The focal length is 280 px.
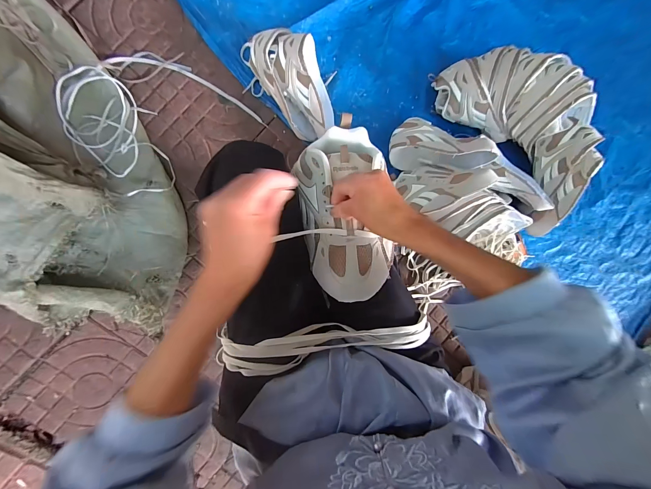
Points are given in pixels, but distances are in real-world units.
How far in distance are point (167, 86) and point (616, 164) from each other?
123.6 cm

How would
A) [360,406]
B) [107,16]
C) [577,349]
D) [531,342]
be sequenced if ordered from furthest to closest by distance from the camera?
1. [107,16]
2. [360,406]
3. [531,342]
4. [577,349]

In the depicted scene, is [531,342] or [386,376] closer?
[531,342]

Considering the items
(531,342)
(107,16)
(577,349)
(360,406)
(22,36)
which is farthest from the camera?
(107,16)

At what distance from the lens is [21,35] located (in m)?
0.599

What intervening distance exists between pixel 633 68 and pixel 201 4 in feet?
3.887

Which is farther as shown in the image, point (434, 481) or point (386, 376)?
point (386, 376)

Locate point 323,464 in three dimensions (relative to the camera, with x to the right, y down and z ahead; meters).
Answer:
(-0.002, 0.201, 0.259)

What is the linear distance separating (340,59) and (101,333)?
2.946 ft

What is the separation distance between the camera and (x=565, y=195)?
0.665m

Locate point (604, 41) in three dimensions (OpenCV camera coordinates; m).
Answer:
(0.792, -0.574, 0.801)

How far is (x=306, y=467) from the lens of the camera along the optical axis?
256mm

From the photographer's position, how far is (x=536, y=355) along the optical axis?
11.32 inches

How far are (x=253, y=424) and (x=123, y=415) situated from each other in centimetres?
16.0

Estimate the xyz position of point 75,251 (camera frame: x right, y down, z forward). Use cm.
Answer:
(-55.7, 1.6, 63.3)

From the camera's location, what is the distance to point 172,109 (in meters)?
0.706

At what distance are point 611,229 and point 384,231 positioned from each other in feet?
2.990

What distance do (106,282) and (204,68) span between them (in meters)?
0.569

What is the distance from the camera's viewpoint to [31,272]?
0.565 meters

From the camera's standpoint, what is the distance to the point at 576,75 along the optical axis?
0.609m

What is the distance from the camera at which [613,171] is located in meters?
0.809

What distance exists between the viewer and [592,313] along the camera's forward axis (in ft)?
0.834

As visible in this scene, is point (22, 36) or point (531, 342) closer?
point (531, 342)
